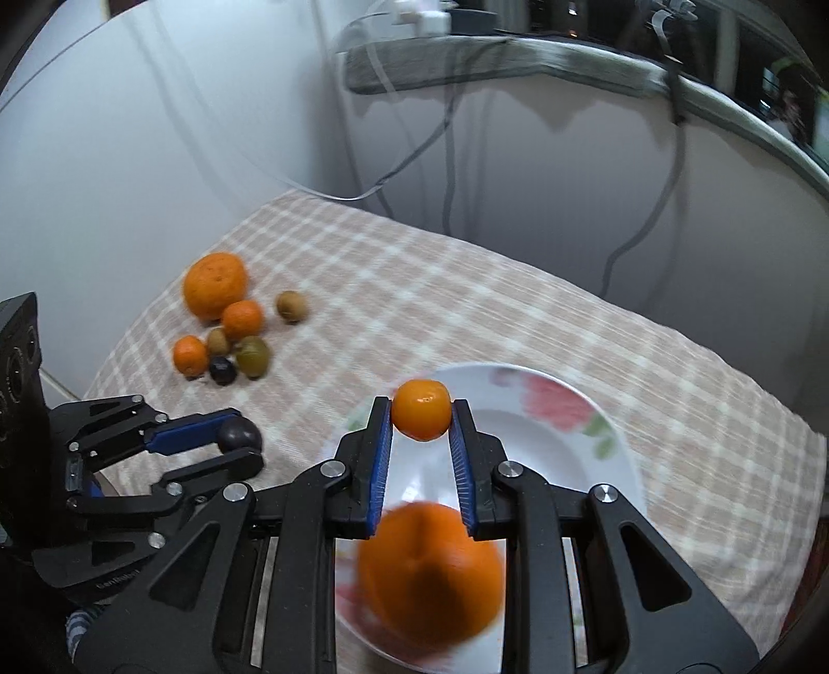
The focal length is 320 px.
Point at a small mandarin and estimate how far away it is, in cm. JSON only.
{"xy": [421, 408], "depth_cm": 11.0}
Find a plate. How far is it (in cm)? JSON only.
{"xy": [617, 457], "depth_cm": 14.0}
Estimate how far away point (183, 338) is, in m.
0.231
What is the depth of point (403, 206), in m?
0.540
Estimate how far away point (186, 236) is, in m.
0.345
